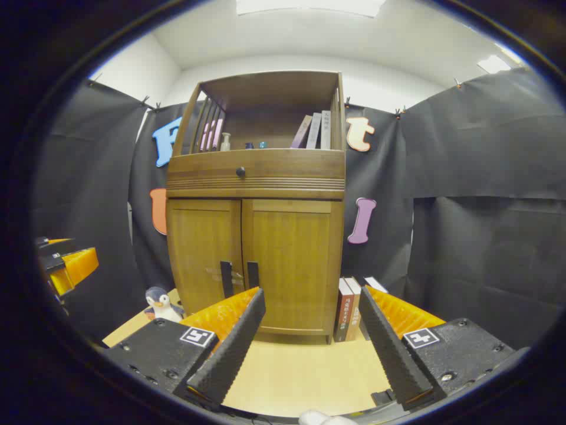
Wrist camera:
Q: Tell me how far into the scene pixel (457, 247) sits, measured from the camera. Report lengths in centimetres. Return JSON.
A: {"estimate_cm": 56.1}
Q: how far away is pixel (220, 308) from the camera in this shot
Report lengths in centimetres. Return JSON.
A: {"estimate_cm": 11.0}
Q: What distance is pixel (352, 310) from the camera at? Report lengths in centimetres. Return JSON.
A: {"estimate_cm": 52.0}
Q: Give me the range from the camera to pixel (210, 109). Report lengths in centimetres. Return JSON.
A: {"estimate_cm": 71.1}
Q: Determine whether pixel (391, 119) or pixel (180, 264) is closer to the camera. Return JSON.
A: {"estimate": "pixel (180, 264)"}
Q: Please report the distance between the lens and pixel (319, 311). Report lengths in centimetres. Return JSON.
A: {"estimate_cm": 50.9}
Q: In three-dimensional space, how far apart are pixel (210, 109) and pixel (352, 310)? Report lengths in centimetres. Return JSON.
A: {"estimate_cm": 109.8}
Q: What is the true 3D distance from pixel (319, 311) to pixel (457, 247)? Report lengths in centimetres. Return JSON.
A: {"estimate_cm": 70.0}
